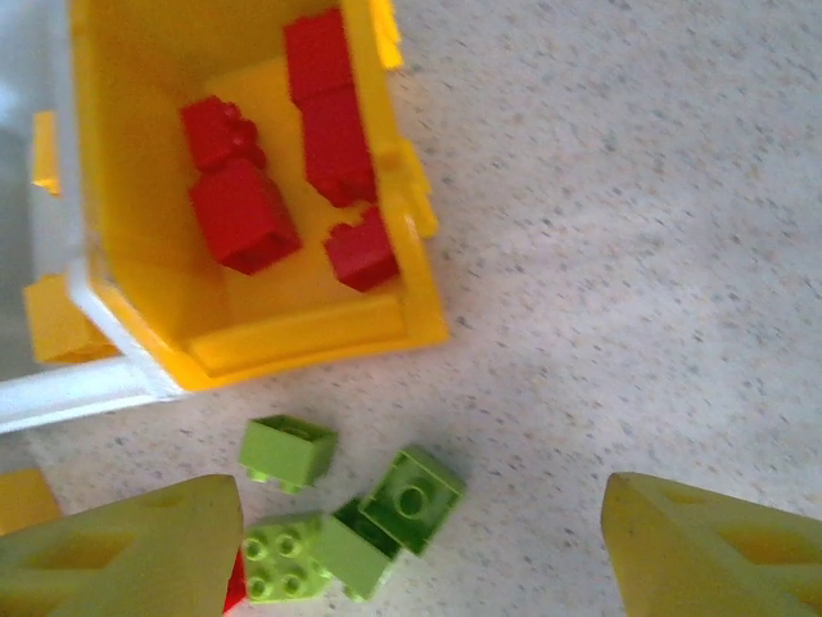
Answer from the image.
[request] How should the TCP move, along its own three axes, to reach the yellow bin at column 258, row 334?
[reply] It's 2.5 inches to the left, 1.0 inches down and 4.3 inches forward in the gripper's frame.
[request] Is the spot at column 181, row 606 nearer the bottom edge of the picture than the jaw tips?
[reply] Yes.
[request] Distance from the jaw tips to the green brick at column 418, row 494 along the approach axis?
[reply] About 3.3 inches, forward only.
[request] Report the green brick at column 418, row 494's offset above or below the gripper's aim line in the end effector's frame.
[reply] Shift 3.3 inches down.
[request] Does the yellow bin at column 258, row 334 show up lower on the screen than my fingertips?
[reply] No.
